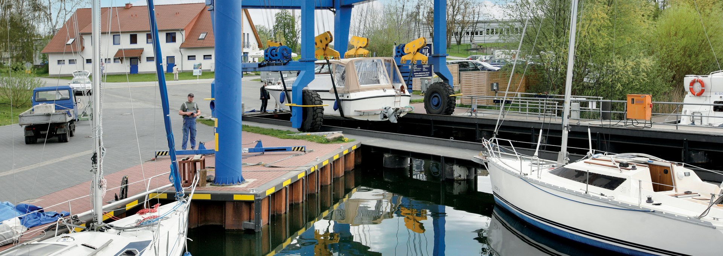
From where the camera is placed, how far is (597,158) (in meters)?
11.7

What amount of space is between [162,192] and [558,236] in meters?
7.73

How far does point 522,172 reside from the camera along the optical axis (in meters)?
12.2

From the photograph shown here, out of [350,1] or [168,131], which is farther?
[350,1]

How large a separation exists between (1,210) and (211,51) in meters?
45.9

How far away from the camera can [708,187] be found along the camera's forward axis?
423 inches

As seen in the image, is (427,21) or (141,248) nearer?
(141,248)

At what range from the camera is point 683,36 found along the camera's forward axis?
2895 centimetres

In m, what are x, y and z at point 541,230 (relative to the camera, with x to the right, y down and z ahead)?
(3.70, 2.10, 11.94)

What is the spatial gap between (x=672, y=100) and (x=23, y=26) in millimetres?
30385

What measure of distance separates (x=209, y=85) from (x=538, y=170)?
105ft

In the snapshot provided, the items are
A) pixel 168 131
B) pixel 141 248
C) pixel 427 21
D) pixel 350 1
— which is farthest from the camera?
pixel 427 21

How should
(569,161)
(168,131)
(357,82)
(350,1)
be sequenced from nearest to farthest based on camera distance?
(168,131) → (569,161) → (357,82) → (350,1)

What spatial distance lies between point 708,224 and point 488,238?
411 centimetres

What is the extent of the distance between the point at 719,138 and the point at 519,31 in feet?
50.1

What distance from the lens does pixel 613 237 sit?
33.8 feet

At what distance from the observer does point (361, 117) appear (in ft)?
63.6

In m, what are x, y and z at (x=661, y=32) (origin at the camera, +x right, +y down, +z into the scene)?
(15.04, -4.80, 29.14)

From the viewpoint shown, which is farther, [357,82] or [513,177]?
[357,82]

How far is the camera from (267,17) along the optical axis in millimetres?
20984

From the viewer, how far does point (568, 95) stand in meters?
12.8

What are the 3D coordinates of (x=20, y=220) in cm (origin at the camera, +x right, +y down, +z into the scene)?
(-498, 135, 849)

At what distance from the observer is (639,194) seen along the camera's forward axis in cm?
988
